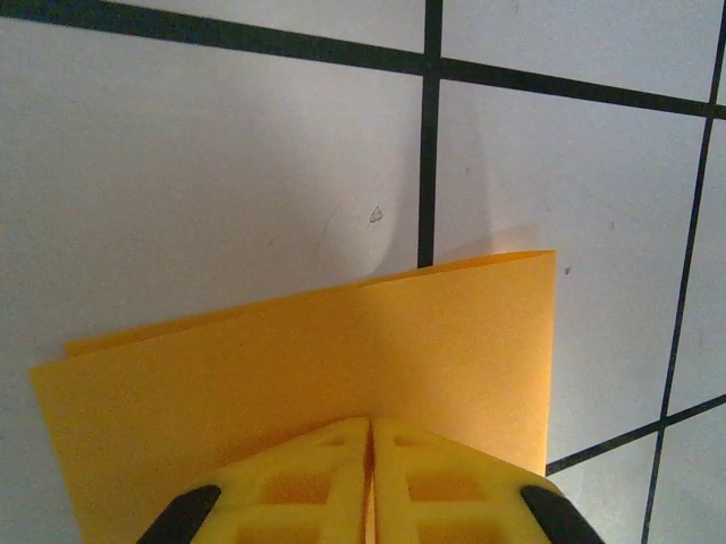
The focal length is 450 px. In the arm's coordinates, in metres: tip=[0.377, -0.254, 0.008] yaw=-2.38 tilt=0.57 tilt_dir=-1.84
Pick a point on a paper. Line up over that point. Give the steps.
Paper: at (342, 353)
Spot straight below the gripper: (367, 437)
Offset right in the image ≈ -0.006 m
Offset up in the image ≈ 0.020 m
Image right, in the arm's axes = (cos(yaw), sin(yaw)) = (cos(-2.38), sin(-2.38)) = (-0.724, -0.690)
Image up, in the arm's axes = (-sin(yaw), cos(yaw)) = (0.690, -0.724)
Move = offset right · image right + offset up · image up = -0.006 · (-0.724, -0.690) + 0.020 · (0.690, -0.724) = (0.018, -0.010) m
Goal = tip + move = (0.377, -0.254) + (0.018, -0.010) = (0.395, -0.264) m
Distance to move = √(0.018² + (-0.010)²) = 0.021 m
Lined up already (within 0.02 m)? 0.021 ≥ 0.02, so no
